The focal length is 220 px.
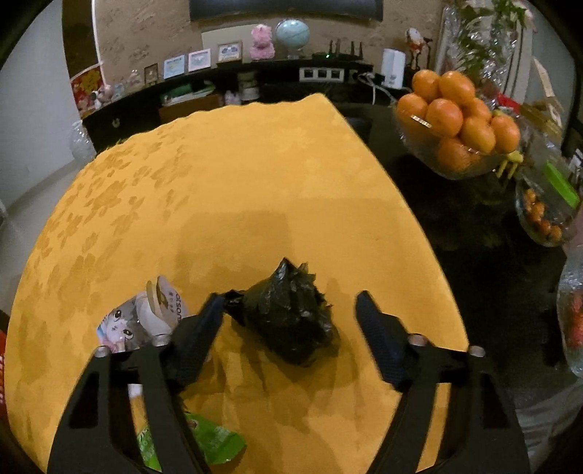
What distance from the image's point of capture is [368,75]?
942 millimetres

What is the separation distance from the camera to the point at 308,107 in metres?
0.386

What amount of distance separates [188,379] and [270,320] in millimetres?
44

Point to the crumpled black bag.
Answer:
[292, 317]

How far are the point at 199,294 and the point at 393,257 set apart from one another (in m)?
0.143

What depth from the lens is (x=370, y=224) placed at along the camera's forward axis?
7.04 inches

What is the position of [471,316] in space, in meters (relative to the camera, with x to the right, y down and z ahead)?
(0.148, 0.062, 0.132)

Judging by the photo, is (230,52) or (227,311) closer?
(227,311)

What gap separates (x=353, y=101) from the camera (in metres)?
1.011

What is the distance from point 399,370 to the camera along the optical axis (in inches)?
2.38

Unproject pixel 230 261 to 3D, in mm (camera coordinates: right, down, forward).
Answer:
(-45, 16, 163)

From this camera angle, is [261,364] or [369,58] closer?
[261,364]

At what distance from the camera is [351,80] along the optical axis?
937mm

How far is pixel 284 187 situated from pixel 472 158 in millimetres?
224

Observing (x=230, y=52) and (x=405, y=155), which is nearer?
(x=405, y=155)

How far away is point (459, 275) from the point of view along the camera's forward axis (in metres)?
0.157

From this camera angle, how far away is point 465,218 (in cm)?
20.3
